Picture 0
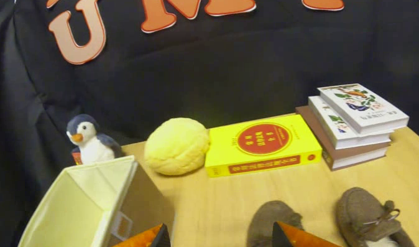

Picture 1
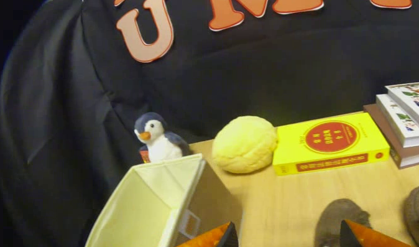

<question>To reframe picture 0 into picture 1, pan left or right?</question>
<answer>left</answer>
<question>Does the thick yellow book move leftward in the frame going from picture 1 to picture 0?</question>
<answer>yes</answer>
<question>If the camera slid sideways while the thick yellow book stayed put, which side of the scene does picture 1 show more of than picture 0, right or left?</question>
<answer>left</answer>
